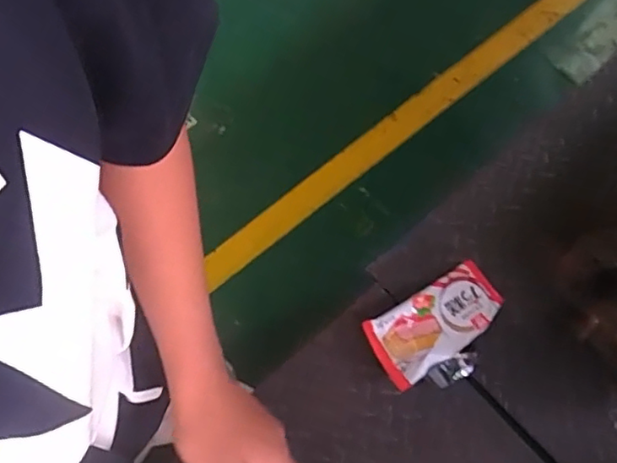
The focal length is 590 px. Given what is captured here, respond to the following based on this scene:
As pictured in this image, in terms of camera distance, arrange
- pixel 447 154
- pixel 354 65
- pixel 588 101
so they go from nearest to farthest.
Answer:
pixel 588 101 < pixel 447 154 < pixel 354 65

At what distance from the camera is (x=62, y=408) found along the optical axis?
12.35 inches

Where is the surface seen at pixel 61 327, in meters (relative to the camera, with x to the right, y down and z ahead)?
(-0.119, 0.046, 0.283)

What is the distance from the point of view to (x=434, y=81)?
165.0 cm

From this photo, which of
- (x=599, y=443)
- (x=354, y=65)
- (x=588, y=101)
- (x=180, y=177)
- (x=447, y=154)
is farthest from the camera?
(x=354, y=65)

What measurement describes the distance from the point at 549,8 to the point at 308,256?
1.00 meters

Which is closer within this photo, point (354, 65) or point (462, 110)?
point (462, 110)

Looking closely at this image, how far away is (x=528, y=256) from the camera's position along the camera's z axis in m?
0.79

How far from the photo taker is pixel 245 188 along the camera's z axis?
5.481 feet

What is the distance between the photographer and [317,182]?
1607 mm

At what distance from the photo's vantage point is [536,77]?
5.163 ft

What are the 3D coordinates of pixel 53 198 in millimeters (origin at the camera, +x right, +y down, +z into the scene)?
(-107, -14, 247)

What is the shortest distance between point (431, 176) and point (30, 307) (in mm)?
1354

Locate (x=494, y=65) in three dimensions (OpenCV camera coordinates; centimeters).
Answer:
(51.4, -45.9, 164.9)

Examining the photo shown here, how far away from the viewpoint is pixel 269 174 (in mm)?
1641

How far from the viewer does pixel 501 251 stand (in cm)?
80.5

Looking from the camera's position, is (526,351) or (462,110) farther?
(462,110)

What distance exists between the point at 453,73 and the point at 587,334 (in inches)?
44.98

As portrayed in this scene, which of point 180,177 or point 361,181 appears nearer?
point 180,177

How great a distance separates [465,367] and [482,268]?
14.1cm

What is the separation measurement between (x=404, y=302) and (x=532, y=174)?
27.6cm

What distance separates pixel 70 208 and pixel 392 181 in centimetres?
135.8

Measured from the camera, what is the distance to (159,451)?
27.40 inches
